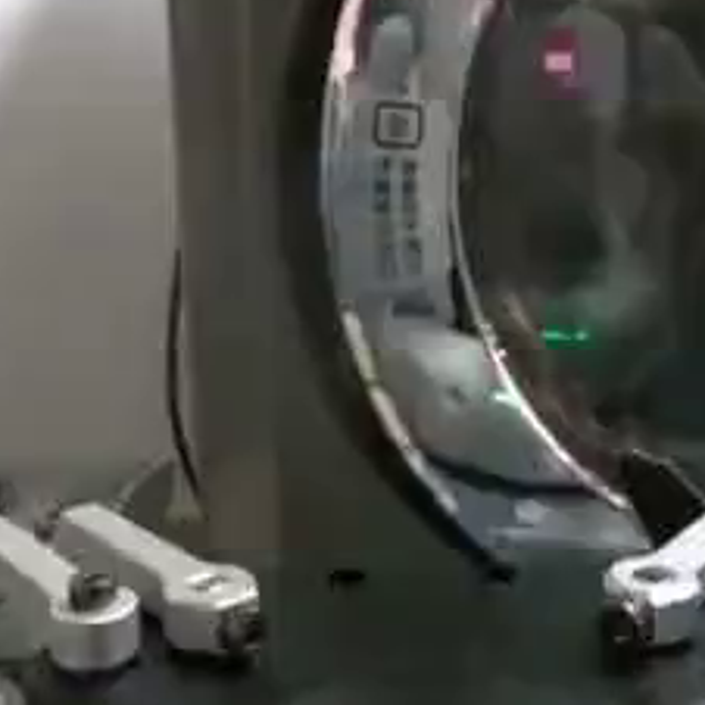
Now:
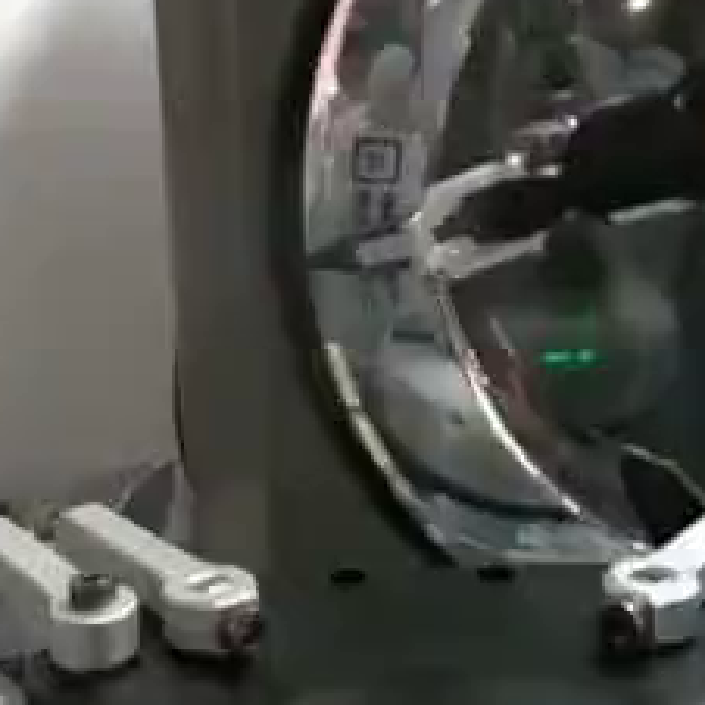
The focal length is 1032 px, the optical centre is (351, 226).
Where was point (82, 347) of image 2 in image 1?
[77, 324]
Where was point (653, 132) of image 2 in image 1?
moved
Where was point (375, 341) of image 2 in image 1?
[379, 314]
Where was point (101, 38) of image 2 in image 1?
[98, 12]
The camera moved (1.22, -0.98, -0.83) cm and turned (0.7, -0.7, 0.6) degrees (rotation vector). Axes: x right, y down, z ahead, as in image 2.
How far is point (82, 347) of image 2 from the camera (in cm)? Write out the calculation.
In image 1: (77, 324)
Lens distortion: small
Without the rotation = (77, 324) rotated by (-0.7, 0.7, -0.6) degrees = (91, 339)
Disparity in x = 91 - 82 = 9 px, too small to triangulate
Depth ~ 118.0 cm
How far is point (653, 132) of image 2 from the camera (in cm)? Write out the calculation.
In image 1: it moved, so can't triangulate
Depth ~ 39.8 cm
